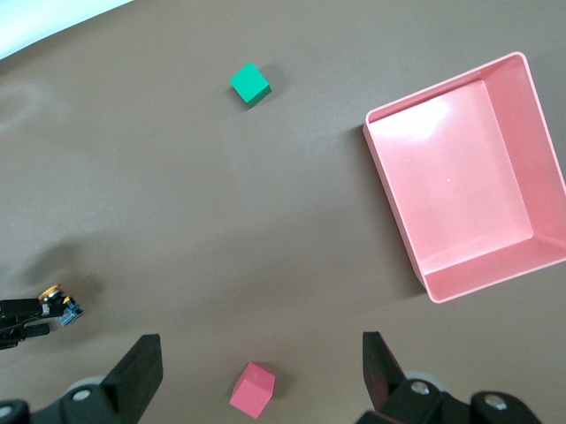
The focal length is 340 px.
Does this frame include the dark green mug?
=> no
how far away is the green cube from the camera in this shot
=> approximately 564 mm
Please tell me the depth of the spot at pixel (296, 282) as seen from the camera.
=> approximately 653 mm
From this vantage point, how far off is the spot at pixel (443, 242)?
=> approximately 624 mm
